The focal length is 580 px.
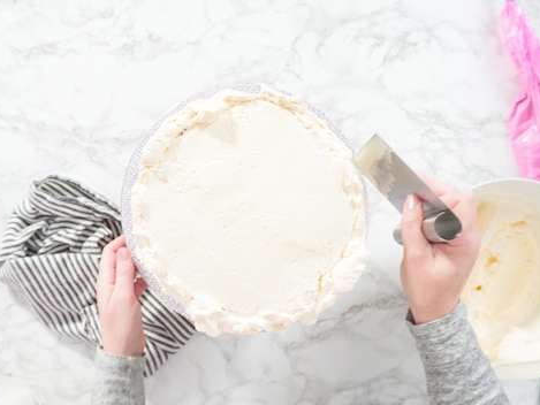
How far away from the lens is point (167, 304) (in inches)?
29.4

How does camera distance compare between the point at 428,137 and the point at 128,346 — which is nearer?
the point at 128,346

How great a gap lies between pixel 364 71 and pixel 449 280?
378mm

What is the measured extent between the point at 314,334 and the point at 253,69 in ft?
1.40

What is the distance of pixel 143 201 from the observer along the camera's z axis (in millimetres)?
677

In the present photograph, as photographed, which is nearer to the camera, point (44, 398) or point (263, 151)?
point (263, 151)

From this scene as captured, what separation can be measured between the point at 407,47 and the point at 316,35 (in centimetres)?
15

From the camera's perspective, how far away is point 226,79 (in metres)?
0.91

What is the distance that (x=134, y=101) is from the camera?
0.89 metres

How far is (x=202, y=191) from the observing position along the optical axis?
682mm

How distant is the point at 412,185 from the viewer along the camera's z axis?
670mm

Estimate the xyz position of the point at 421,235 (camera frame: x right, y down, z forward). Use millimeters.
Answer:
(177, 38, 681)

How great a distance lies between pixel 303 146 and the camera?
2.31 ft

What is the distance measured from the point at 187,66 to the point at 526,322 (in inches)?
26.0

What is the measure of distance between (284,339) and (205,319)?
0.26 m

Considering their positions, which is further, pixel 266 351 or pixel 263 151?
pixel 266 351

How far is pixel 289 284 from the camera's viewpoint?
27.4 inches

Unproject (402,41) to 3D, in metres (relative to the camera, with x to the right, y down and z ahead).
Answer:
(0.21, -0.26, 0.93)

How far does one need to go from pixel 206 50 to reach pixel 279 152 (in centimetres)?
30

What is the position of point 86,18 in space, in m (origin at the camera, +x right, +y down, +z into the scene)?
(-0.29, -0.29, 0.90)

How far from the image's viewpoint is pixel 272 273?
27.2 inches
